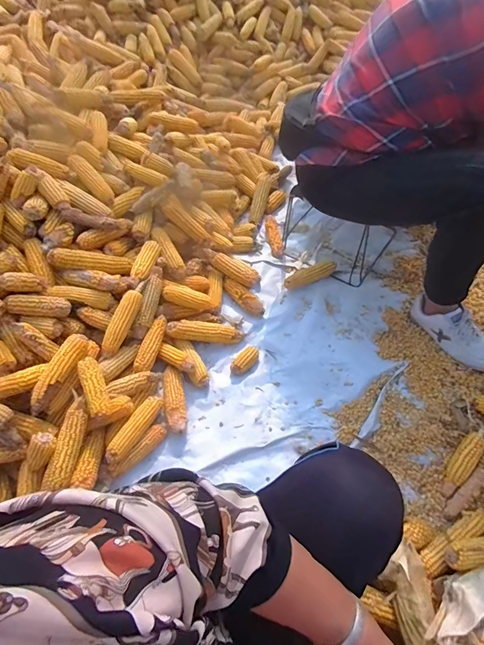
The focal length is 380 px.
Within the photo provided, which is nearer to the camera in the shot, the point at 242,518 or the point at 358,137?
the point at 242,518

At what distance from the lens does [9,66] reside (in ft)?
4.236

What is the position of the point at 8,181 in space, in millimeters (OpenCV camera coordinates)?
(-603, -363, 982)

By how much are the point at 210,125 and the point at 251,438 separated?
4.207ft

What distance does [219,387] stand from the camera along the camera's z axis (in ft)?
3.350

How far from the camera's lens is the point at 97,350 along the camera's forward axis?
954mm

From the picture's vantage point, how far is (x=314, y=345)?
106.6 centimetres

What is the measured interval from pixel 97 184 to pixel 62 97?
407mm

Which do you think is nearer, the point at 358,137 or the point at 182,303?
the point at 358,137

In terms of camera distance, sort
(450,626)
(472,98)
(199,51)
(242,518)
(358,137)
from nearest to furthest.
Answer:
(242,518), (450,626), (472,98), (358,137), (199,51)

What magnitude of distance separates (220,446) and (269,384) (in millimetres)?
213

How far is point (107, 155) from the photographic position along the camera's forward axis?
1.164 metres

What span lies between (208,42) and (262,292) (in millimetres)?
1402

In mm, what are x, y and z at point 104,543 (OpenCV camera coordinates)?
(-77, 123, 212)

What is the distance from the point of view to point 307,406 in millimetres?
993

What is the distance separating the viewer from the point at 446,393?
930 mm

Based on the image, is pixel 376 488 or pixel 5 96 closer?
pixel 376 488

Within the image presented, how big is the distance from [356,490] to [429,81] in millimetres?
746

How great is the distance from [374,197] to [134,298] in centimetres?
62.9

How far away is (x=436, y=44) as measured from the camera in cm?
68.9

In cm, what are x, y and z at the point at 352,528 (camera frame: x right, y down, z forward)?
(13.0, 24.1, 44.1)

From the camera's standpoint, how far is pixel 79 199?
1044 mm

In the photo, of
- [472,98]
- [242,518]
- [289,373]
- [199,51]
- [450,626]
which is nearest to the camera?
[242,518]
